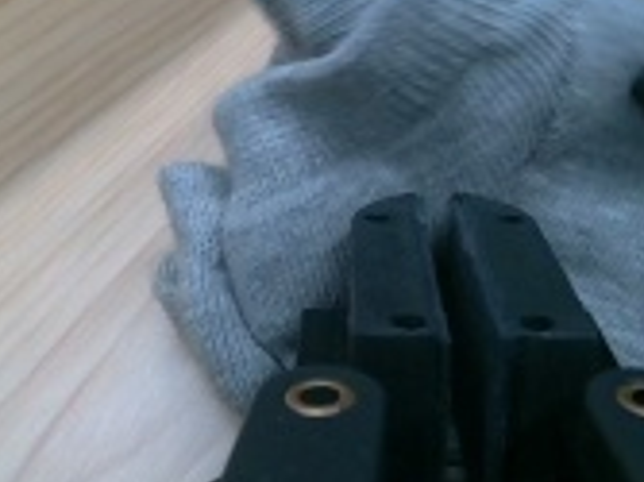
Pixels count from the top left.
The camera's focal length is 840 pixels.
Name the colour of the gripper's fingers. The gripper's fingers are black.
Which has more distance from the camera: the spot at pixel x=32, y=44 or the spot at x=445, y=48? The spot at pixel x=32, y=44
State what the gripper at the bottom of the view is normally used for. It is normally used for grasping and holding objects.
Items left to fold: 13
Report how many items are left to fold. 13 items
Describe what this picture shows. A robot gripper is positioned over a crumpled, knitted grey fabric item lying on a light wood-grain surface.
